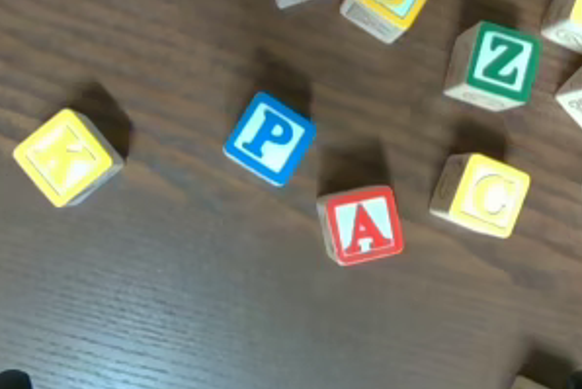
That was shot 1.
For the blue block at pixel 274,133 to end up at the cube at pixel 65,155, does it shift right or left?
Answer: left
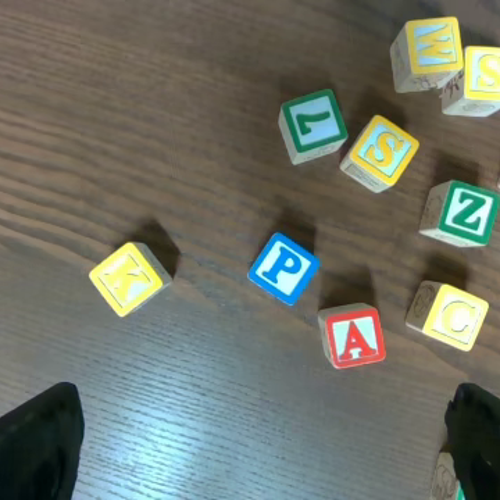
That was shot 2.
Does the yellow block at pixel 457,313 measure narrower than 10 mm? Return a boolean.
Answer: false
